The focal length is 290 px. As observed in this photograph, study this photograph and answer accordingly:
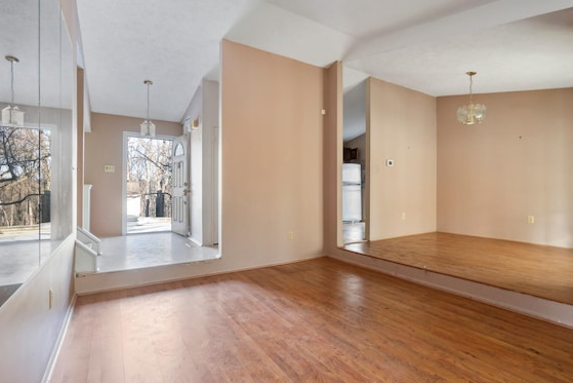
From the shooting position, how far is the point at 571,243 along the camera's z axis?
4.43 metres

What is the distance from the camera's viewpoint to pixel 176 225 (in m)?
6.32

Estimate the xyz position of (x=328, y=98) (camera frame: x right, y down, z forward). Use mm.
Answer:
(679, -1481, 4677)

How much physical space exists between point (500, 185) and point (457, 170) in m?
0.78

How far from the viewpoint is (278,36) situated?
152 inches

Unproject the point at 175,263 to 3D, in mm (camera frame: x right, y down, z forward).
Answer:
(-1299, 850, 3521)

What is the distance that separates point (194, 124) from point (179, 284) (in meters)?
3.05

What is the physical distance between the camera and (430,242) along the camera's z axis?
482cm

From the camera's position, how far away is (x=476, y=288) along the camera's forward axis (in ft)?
9.11

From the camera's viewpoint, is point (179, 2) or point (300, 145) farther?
point (300, 145)

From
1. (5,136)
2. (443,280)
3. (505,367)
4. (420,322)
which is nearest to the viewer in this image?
(5,136)

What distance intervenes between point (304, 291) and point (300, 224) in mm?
1432

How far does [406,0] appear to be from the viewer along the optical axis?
3.15 m

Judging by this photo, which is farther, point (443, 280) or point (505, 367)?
point (443, 280)

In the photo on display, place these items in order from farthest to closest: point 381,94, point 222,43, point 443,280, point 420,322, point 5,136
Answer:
point 381,94
point 222,43
point 443,280
point 420,322
point 5,136

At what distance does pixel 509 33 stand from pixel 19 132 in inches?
168

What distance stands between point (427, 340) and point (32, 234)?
2.43m

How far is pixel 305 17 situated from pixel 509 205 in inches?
183

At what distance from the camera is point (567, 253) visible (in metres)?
4.06

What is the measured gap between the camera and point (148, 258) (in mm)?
3951

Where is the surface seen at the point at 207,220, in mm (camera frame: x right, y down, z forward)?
(-1267, 468, 4817)

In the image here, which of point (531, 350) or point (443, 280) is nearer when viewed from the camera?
point (531, 350)

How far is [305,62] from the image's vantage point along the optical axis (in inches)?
176
